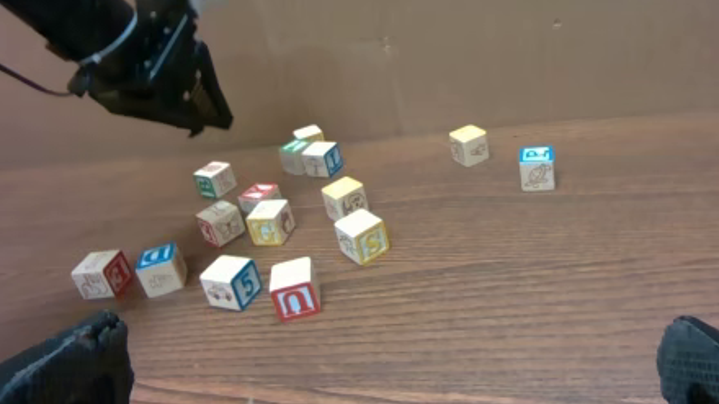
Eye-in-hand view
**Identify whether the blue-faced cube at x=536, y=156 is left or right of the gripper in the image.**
Right

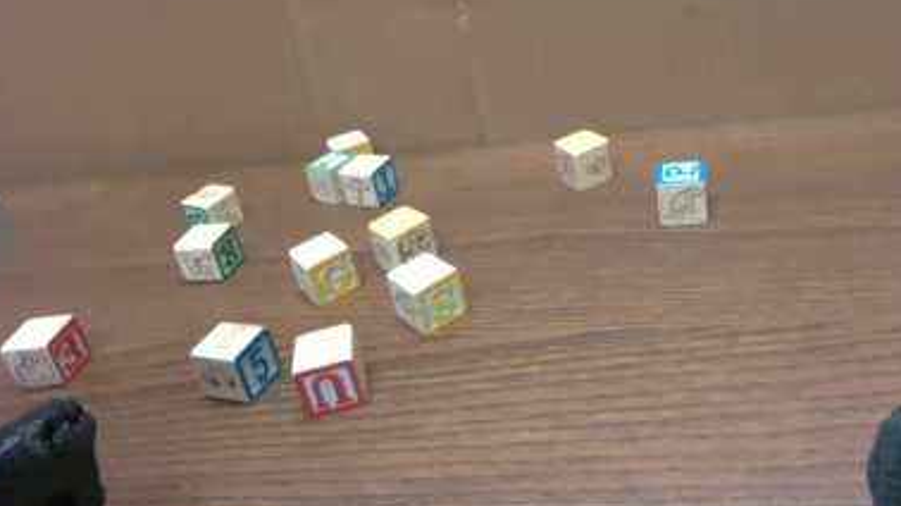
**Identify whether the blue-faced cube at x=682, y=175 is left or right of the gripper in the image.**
Right

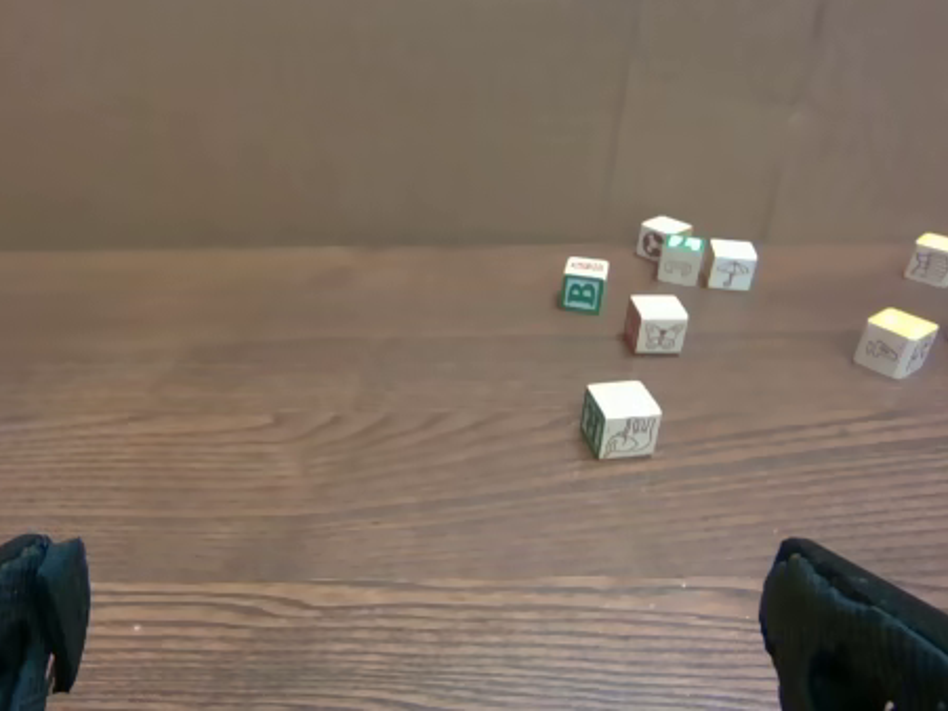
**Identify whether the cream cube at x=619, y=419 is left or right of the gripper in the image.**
Right

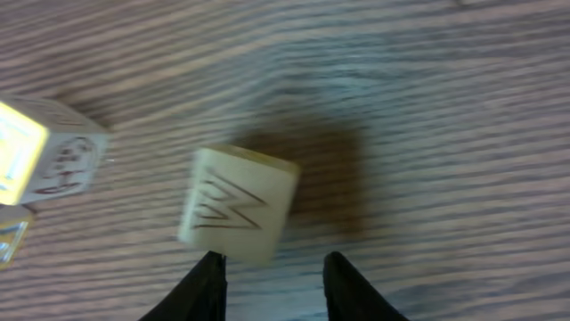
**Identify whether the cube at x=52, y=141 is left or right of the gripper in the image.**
Left

